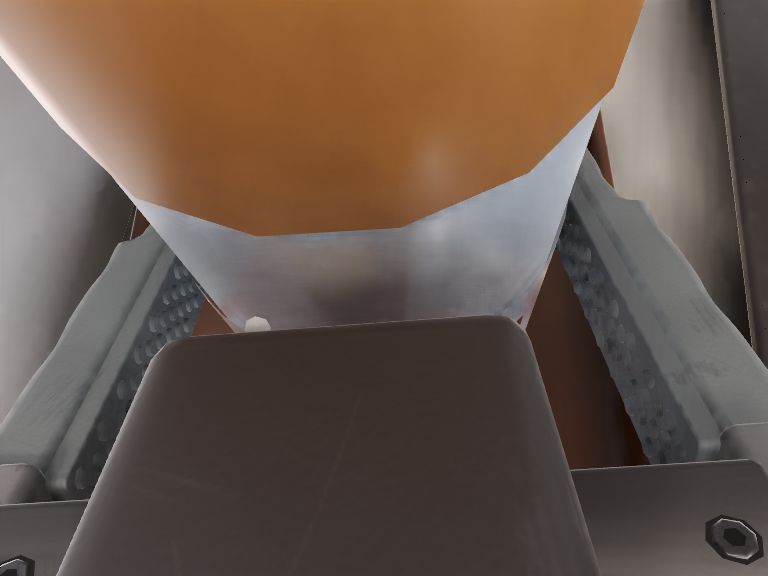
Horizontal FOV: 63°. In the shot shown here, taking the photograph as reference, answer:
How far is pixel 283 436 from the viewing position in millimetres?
42

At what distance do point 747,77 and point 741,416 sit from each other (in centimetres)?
16.7

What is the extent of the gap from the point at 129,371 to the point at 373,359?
6.9 cm

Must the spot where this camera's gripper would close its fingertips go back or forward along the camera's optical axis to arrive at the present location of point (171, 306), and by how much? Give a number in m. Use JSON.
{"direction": "back", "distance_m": 0.044}

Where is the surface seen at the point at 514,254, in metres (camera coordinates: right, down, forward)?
(0.017, -0.004, 0.081)

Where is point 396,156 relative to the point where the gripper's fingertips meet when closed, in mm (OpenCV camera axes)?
(2, 18, -116)

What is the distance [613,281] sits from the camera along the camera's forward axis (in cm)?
10.7

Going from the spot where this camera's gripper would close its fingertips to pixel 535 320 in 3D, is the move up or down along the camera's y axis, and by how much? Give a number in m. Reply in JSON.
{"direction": "down", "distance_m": 0.039}

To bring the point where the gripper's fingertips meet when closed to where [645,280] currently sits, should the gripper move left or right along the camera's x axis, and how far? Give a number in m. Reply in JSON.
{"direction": "right", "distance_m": 0.045}

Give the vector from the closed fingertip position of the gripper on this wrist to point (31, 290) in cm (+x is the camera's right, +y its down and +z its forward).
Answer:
(-9.9, 3.0, 1.2)

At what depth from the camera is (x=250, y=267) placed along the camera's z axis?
7.2cm

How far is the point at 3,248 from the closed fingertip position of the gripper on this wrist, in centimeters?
10.2

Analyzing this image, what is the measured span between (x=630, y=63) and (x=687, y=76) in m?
0.021

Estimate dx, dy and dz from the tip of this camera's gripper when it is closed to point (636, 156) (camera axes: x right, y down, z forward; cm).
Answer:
(9.1, -1.8, 5.6)

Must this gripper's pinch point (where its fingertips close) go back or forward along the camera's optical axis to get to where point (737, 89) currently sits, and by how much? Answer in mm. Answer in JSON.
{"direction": "forward", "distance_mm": 36}

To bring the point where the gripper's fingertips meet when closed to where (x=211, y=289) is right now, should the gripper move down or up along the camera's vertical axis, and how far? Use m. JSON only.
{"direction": "down", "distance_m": 0.029}

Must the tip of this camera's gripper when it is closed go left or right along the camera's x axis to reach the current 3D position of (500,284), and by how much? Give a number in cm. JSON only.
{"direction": "right", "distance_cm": 1.8}

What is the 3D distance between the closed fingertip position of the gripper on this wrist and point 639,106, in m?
0.122

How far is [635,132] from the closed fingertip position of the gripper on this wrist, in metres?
0.114

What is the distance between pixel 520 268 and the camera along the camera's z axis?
89mm
